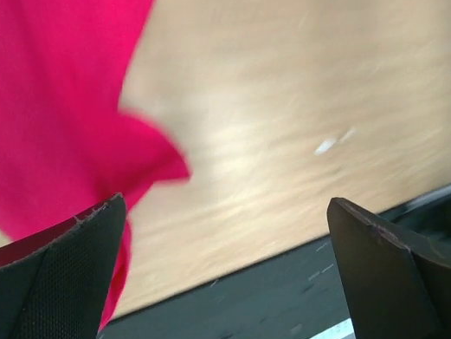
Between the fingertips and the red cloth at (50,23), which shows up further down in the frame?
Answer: the fingertips
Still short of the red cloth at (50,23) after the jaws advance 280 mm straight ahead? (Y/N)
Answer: N
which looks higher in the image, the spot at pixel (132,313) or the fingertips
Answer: the fingertips
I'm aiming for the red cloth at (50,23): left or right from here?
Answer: left
